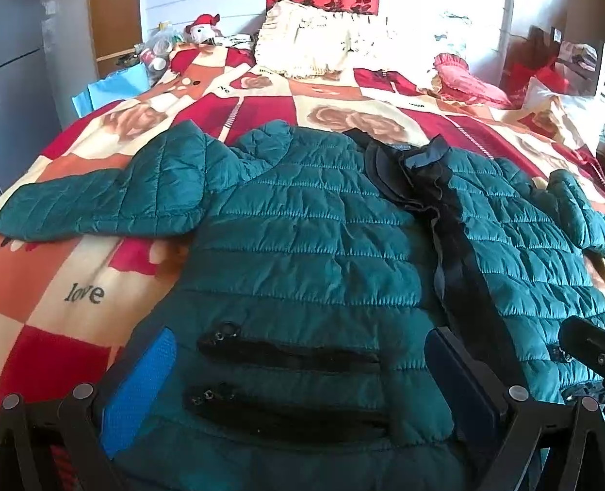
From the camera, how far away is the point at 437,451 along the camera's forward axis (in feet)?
0.39

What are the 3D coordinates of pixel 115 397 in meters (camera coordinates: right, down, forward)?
(-0.051, 0.042, 0.063)

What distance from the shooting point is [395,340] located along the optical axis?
178mm

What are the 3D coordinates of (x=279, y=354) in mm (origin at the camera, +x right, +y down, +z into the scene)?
(-14, 67, 176)

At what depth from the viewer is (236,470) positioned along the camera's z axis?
0.388 ft

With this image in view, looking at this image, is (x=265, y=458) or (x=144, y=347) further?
(x=265, y=458)

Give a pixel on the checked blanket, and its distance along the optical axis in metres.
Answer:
[76,285], 0.235 metres

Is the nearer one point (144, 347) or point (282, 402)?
point (144, 347)

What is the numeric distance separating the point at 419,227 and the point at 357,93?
0.77 metres

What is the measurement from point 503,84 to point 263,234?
1497mm

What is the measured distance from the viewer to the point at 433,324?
18.6cm

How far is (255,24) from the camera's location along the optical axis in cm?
104.7

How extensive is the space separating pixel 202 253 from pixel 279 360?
115 millimetres

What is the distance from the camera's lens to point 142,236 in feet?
0.88

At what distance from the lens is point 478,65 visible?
103.0cm

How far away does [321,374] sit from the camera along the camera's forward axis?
0.541ft

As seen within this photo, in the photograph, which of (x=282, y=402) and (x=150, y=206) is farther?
(x=150, y=206)

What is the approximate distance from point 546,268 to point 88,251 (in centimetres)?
49.6
